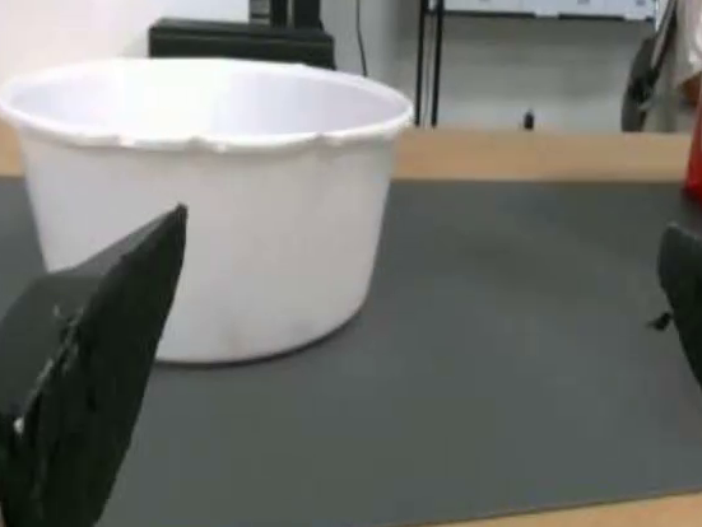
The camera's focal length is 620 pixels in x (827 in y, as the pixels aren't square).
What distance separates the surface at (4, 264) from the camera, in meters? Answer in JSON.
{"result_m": 0.398}
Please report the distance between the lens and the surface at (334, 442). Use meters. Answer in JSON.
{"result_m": 0.275}
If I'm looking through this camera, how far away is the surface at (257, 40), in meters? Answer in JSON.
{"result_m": 0.676}
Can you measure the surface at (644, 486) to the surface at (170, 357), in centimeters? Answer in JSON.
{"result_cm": 22.3}
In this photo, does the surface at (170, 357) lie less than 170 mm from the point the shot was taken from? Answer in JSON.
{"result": false}
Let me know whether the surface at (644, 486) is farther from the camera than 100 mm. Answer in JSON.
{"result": true}
